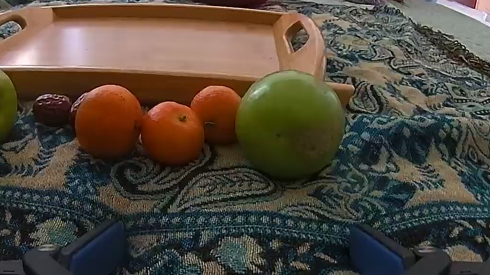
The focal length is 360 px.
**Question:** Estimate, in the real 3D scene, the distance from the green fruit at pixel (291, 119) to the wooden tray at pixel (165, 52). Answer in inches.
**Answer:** Around 8.0 in, point to point.

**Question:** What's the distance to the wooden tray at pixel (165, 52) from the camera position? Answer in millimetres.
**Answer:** Around 331 mm.

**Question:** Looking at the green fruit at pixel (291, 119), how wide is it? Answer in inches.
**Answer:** Best guess: 2.2 in.

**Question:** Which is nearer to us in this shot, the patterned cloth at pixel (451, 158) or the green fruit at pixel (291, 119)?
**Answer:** Should be the green fruit.

